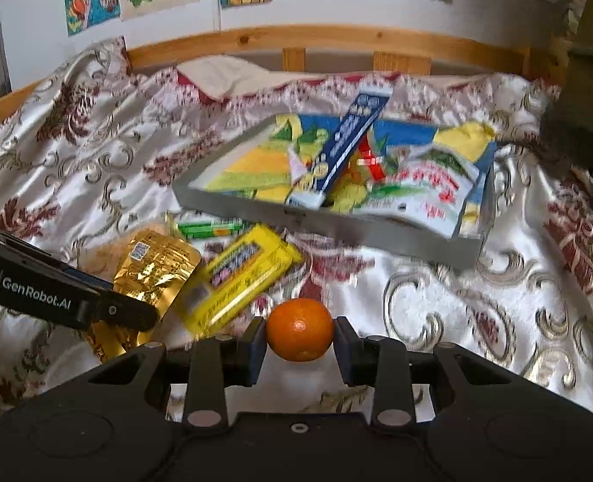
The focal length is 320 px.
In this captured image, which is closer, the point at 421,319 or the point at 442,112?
the point at 421,319

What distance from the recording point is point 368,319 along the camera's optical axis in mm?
234

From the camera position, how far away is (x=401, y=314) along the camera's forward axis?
22.9 cm

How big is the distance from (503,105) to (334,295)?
41.2 centimetres

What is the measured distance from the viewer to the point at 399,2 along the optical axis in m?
0.533

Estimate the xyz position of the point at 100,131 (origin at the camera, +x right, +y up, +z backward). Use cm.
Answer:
(-36.9, 20.8, -50.6)

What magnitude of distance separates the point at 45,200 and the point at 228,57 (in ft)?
1.559

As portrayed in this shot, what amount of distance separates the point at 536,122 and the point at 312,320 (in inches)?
16.03

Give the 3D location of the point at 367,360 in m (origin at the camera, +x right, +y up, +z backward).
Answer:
(0.022, -0.038, -0.096)

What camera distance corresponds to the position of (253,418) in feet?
0.187

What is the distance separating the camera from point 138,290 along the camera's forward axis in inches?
7.78

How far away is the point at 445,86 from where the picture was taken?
512mm

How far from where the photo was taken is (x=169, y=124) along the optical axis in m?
0.579

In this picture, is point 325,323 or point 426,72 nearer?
point 325,323

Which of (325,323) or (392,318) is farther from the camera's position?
(392,318)

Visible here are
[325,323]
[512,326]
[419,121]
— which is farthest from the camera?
[419,121]

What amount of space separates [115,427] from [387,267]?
0.242 meters

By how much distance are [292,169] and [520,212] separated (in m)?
0.264

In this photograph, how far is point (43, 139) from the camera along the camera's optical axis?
17.34 inches

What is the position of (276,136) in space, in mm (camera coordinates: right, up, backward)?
(-34, 177, -530)

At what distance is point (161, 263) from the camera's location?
0.686ft

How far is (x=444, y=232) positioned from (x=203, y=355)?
0.199 meters

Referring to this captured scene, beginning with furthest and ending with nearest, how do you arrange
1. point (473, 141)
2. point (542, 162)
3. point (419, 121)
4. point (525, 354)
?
1. point (419, 121)
2. point (473, 141)
3. point (542, 162)
4. point (525, 354)
